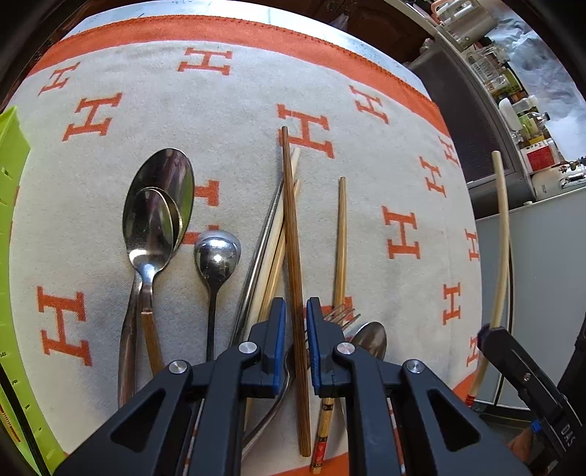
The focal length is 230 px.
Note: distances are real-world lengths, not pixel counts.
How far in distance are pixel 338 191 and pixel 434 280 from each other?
13.7 cm

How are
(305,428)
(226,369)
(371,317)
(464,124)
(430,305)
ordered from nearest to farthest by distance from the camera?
(226,369)
(305,428)
(371,317)
(430,305)
(464,124)

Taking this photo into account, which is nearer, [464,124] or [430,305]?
[430,305]

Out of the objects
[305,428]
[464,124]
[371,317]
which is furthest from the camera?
[464,124]

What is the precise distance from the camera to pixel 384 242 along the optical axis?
0.17 meters

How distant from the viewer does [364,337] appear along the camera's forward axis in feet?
0.45

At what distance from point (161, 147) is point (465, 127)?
76.2 centimetres

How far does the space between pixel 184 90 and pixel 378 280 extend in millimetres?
212

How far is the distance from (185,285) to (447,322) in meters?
0.26

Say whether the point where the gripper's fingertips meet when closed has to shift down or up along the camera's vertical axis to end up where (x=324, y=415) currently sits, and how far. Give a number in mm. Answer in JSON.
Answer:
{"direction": "down", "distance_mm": 83}

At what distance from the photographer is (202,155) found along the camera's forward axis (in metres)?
0.13

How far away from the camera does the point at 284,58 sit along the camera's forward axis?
0.557ft

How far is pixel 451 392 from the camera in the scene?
0.05m

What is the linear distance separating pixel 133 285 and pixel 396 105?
0.33 metres

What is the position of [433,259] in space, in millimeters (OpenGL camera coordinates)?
(145, -11, -198)

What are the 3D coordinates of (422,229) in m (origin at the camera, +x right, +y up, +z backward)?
(0.129, 0.018, -0.196)

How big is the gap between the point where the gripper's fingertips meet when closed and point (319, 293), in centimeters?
2.2

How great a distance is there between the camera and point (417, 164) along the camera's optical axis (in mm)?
215

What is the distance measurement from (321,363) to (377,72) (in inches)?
13.97

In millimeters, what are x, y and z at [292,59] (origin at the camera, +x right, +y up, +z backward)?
(1, 196, -174)

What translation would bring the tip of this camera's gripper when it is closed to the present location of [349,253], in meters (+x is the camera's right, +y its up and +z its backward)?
(0.042, 0.031, -0.026)

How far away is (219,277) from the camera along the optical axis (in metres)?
0.12

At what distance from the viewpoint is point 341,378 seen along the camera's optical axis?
0.07 m

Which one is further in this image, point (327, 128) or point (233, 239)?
point (327, 128)

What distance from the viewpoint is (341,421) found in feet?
0.44

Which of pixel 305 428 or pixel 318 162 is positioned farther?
pixel 318 162

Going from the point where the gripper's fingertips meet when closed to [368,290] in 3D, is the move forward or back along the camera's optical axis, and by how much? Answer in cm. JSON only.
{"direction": "forward", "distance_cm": 2.8}
